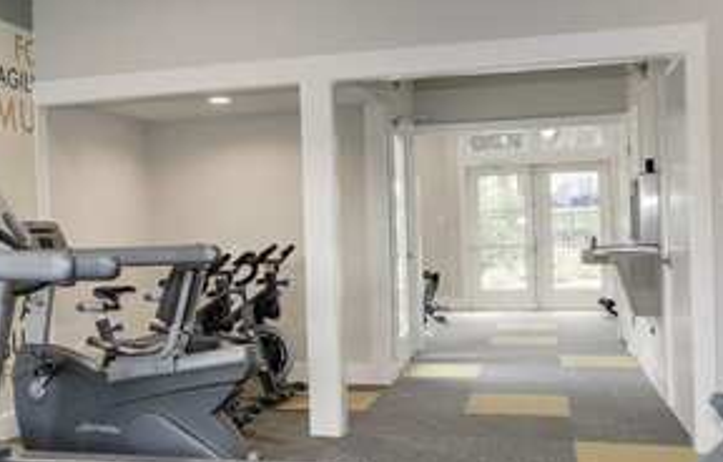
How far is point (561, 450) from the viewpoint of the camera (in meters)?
4.24

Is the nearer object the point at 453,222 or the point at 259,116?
the point at 259,116

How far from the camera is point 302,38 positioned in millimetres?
4529

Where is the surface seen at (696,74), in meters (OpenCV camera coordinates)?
(1.55, -0.73, 4.17)

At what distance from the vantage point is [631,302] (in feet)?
21.8

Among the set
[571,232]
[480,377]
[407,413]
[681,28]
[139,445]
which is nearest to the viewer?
[139,445]

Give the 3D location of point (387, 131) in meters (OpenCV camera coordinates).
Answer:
(0.18, -0.75, 6.49)

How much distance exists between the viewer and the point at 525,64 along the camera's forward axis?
14.3ft

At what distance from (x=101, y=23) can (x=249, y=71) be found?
961 millimetres

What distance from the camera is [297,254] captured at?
21.0 ft

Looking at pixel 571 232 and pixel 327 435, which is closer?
pixel 327 435

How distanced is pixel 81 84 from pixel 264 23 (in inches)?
45.0

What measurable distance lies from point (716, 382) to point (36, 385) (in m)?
3.11

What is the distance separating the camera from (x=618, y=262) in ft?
20.5

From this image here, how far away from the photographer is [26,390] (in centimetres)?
357

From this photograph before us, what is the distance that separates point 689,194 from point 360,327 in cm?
268

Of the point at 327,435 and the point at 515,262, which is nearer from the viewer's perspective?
the point at 327,435

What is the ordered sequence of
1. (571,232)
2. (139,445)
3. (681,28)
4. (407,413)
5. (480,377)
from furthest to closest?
(571,232), (480,377), (407,413), (681,28), (139,445)

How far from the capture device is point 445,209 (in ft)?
37.7

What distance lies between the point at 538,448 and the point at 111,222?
327 centimetres

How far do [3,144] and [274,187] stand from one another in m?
2.29

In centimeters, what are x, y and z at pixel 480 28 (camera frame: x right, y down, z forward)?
(59, -102, 438)

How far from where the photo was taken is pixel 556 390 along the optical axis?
5776 millimetres
